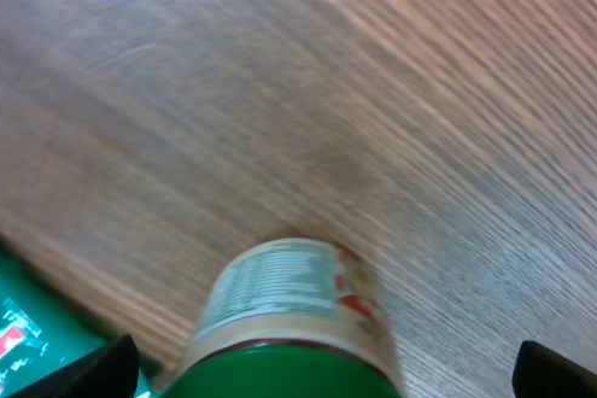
the lid/the pale green crinkled plastic packet closer to jaws = The lid
